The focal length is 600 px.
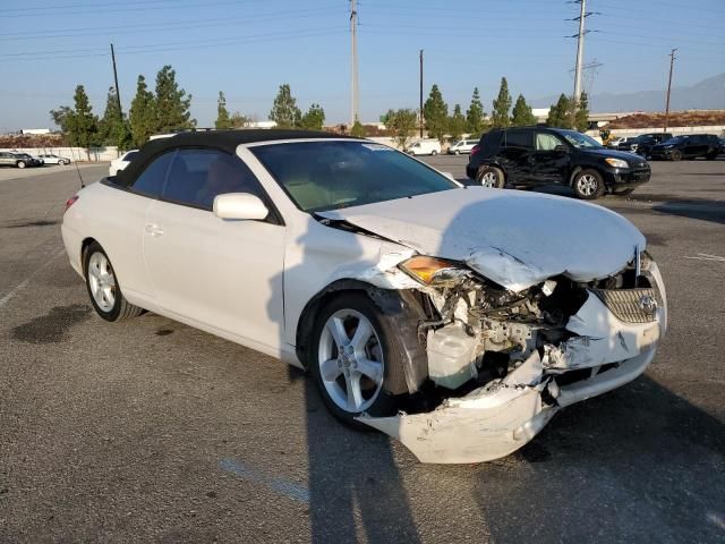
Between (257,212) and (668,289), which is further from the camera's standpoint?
(668,289)

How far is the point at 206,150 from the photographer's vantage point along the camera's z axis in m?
4.29

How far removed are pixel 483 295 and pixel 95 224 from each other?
3.46 metres

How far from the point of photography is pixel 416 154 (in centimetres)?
5503

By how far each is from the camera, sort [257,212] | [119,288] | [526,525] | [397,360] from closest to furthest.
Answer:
1. [526,525]
2. [397,360]
3. [257,212]
4. [119,288]

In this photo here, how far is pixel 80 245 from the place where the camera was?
5332 millimetres

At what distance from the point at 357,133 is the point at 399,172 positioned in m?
45.9

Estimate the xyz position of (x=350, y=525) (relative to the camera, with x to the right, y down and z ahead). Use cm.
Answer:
(-5, 105, 250)

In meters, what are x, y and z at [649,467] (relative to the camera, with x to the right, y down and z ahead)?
(1.35, 0.92, 2.84)

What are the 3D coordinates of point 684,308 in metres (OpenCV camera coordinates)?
(2.82, 0.32, 5.28)

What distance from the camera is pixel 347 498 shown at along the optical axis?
8.80ft

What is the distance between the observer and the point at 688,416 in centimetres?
333

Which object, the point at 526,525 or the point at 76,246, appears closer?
the point at 526,525

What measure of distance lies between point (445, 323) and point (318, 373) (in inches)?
32.7

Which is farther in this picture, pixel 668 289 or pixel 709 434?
pixel 668 289

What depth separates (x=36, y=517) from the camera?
2.61 meters

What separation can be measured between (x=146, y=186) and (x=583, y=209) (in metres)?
3.21

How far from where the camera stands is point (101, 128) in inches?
2586

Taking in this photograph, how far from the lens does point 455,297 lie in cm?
300

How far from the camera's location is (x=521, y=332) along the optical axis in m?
2.92

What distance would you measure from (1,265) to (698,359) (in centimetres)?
813

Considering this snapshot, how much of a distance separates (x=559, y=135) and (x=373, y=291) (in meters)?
12.8

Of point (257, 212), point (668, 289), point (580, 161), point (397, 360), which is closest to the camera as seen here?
point (397, 360)
